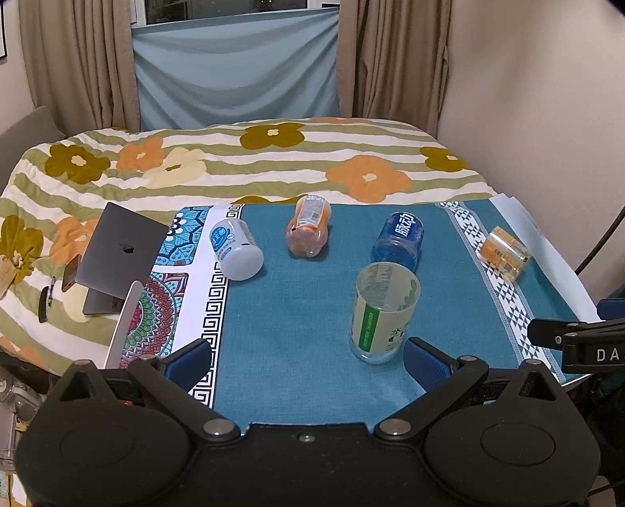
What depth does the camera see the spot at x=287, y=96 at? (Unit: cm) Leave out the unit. 148.5
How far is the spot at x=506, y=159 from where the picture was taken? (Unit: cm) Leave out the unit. 97.5
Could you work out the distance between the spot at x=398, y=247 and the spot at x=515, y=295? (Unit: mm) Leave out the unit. 225
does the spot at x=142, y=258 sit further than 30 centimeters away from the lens yes
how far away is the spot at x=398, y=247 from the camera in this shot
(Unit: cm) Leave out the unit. 37.5
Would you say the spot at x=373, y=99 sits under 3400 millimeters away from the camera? yes
